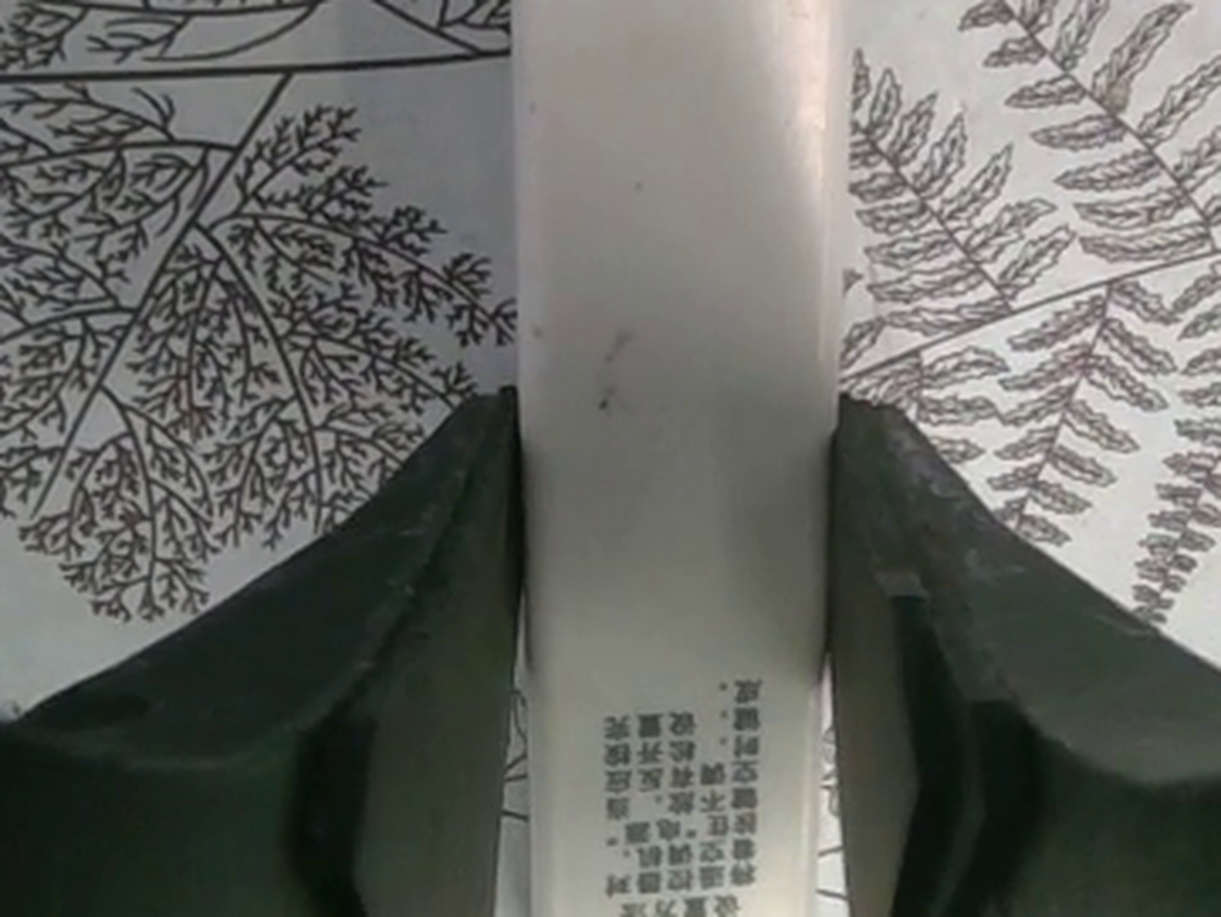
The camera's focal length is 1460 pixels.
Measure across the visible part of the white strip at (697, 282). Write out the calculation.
Physical span ≈ 2.7 cm
Edges: (519, 282), (833, 282)
Span in pixels = 833 - 519 = 314 px
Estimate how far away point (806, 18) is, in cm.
12.1
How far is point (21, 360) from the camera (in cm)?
14.2
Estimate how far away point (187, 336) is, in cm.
14.5
